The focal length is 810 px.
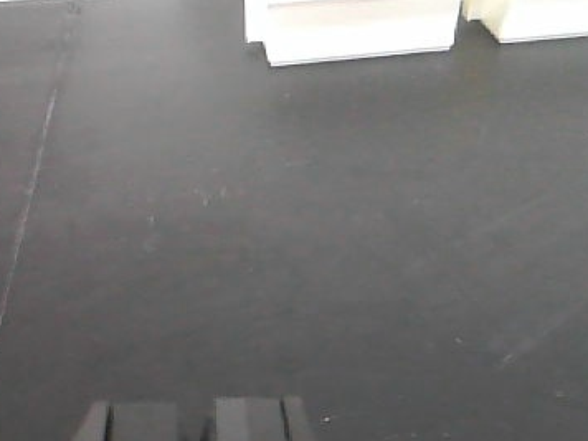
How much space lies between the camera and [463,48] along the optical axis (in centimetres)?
59.4

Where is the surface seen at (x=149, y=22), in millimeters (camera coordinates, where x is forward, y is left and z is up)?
(665, 118, 163)

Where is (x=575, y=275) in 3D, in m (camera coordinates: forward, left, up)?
(0.378, -0.123, -0.024)

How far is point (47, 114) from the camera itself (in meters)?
0.527

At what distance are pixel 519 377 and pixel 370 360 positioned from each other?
0.056m

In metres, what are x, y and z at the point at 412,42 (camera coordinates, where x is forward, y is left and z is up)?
(0.581, -0.080, 0.122)

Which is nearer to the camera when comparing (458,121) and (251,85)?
(458,121)

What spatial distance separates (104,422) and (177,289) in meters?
0.271

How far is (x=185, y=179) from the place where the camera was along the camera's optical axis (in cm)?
45.4

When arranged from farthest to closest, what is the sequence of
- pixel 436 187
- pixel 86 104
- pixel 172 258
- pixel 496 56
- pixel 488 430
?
pixel 496 56 → pixel 86 104 → pixel 436 187 → pixel 172 258 → pixel 488 430

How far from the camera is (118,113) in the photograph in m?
0.527

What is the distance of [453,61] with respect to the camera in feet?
1.887

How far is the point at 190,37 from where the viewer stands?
63.3 cm

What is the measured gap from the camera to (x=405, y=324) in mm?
351

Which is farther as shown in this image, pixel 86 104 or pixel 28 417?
pixel 86 104

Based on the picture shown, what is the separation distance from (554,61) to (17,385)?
0.414 m

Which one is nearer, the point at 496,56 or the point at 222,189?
the point at 222,189

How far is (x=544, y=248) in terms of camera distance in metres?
0.396

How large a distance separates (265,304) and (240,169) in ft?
0.399

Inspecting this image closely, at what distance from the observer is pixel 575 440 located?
0.988ft

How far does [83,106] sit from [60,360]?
0.250 metres

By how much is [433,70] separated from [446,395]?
11.87 inches

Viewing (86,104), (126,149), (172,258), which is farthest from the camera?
(86,104)
